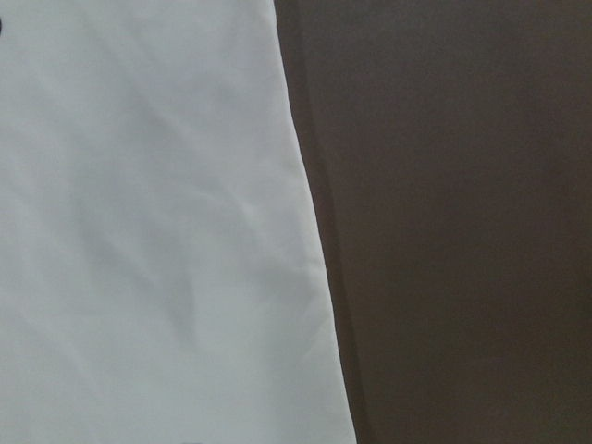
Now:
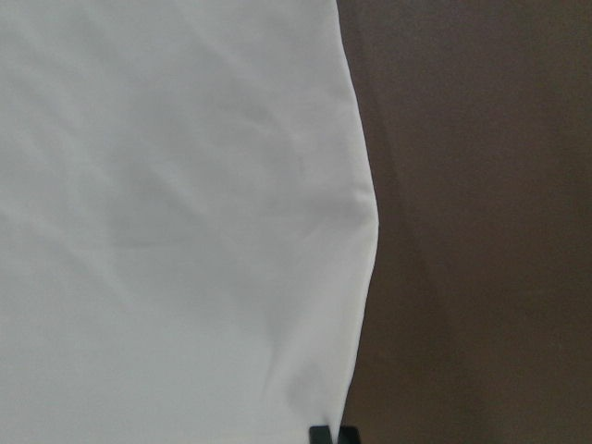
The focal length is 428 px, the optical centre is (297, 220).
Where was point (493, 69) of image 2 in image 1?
[438, 146]
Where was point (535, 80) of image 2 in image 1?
[477, 158]
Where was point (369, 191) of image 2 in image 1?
[320, 266]
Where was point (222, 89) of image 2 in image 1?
[175, 160]
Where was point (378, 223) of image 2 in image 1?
[327, 295]
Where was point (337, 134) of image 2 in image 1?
[287, 207]
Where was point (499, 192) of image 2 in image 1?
[443, 267]
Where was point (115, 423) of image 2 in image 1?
out of view
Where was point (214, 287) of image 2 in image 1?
[167, 357]
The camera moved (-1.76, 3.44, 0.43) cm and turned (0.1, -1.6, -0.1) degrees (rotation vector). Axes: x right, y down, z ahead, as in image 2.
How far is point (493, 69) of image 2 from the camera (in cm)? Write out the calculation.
Match in image 1: (438, 146)
Lens distortion: small
Without the rotation = (438, 146) rotated by (-0.1, 1.6, 0.1) degrees = (451, 146)
Parallax in y = 146 − 69 = 77 px
Pixels from centre = 146 − 220 = -74 px
Depth = (focal length × move down − pixels from centre × move ahead) ÷ parallax = (428 × 3.44 − (-74) × 0.43) ÷ 77 = (1472.32 − (-31.82)) ÷ 77 = 1504.14 ÷ 77 = 19.5 cm
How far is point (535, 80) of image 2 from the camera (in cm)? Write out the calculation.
Match in image 1: (477, 158)
Lens distortion: small
Without the rotation = (477, 158) rotated by (-0.1, 1.6, 0.1) degrees = (491, 158)
Parallax in y = 158 − 80 = 78 px
Pixels from centre = 158 − 220 = -62 px
Depth = (focal length × move down − pixels from centre × move ahead) ÷ parallax = (428 × 3.44 − (-62) × 0.43) ÷ 78 = (1472.32 − (-26.66)) ÷ 78 = 1498.98 ÷ 78 = 19.2 cm
